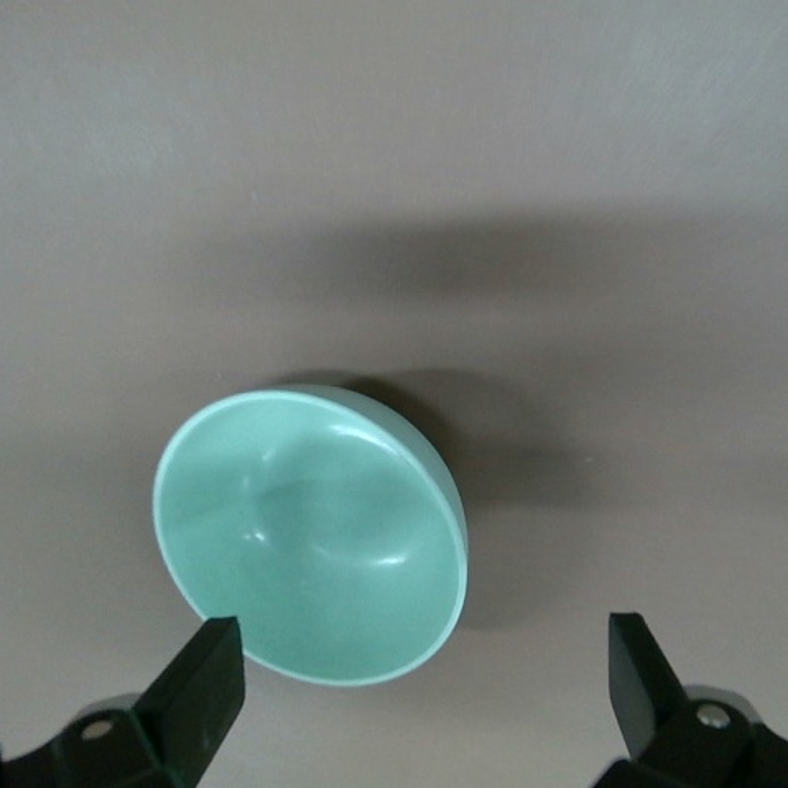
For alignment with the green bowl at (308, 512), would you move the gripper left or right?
Left.
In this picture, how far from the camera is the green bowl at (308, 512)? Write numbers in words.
Thirty centimetres.
